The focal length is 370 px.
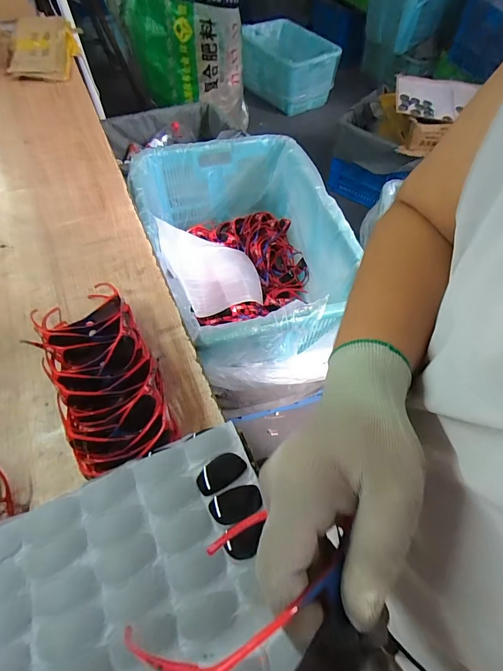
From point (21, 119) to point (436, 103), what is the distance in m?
1.812

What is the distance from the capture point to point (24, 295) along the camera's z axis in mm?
717

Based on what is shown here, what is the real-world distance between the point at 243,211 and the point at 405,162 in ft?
3.366

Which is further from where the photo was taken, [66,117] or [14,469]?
[66,117]

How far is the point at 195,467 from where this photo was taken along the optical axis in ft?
1.425

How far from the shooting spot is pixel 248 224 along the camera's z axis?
1224mm

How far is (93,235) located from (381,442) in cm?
78.0

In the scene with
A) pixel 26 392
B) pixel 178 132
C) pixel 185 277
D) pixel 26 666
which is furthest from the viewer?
pixel 178 132

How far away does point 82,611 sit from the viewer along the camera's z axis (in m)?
0.362

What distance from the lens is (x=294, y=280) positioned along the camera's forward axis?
1.185 meters

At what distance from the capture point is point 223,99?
6.759ft

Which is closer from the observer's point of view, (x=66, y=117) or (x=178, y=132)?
(x=66, y=117)

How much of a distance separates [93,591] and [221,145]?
106.7 centimetres

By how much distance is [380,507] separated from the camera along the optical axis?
17.9cm

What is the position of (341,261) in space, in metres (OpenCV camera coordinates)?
(0.224, -0.184, 0.905)

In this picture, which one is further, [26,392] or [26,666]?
[26,392]

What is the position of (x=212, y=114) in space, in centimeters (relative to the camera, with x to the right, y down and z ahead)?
(-21.4, -123.8, 206.1)

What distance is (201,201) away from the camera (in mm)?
1213

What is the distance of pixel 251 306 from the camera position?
105.5 cm

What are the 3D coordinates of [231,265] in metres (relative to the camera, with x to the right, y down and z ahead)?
(-0.056, -0.210, 1.107)

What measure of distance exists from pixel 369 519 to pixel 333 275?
2.680ft

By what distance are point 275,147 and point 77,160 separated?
0.556 metres

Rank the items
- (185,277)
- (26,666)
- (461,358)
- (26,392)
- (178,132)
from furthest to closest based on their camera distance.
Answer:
(178,132) > (185,277) > (26,392) > (26,666) > (461,358)
